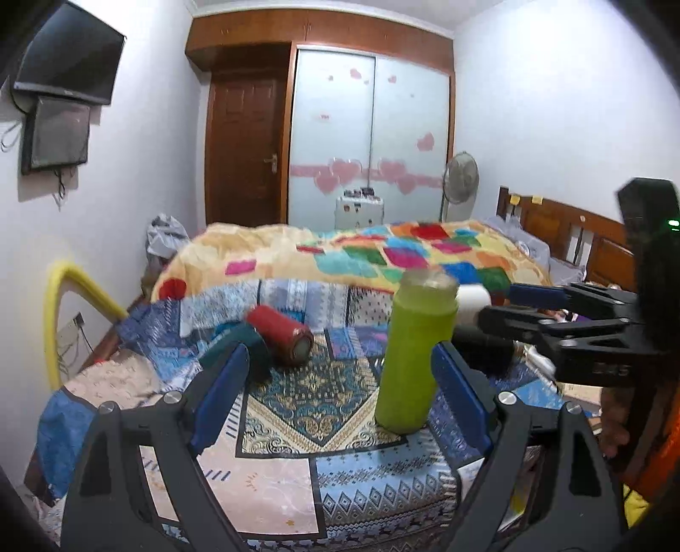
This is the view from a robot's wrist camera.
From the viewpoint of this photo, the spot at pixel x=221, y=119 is 225 centimeters away.
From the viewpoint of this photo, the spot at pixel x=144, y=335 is 49 centimeters away.
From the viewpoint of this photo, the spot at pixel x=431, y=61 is 179 centimeters away.
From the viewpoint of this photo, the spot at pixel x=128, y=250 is 123 centimeters away.
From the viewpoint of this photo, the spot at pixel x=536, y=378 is 31 centimeters away.
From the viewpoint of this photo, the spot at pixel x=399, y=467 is 21 centimeters away.
